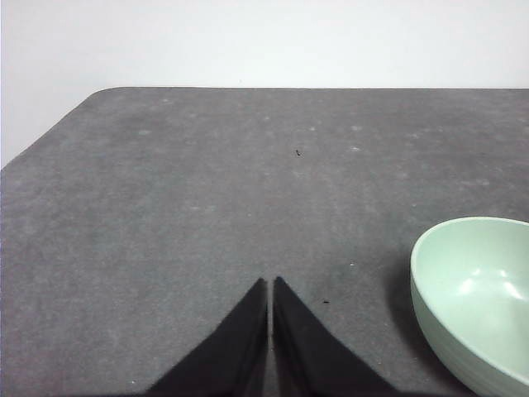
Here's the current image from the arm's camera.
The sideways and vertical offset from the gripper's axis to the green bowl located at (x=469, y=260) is 14.1cm to the right and 6.6cm down.
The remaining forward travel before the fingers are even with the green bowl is 13.3cm.
